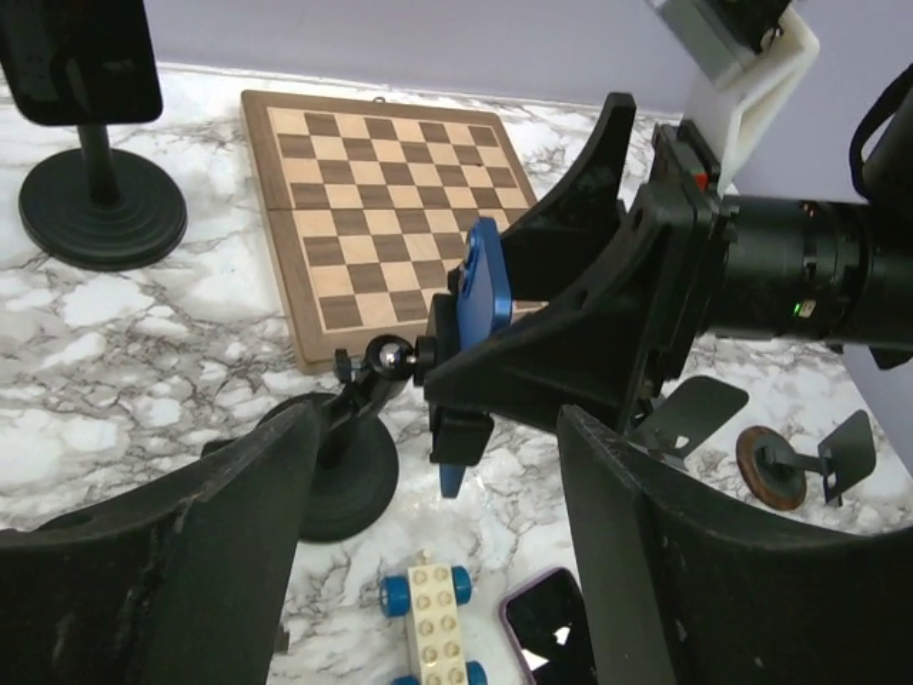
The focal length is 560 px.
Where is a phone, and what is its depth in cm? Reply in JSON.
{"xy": [544, 614], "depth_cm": 42.5}
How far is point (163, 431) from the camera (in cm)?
38.7
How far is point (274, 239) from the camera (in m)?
0.463
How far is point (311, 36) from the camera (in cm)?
56.7
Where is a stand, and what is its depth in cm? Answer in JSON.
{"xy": [100, 207], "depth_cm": 42.1}
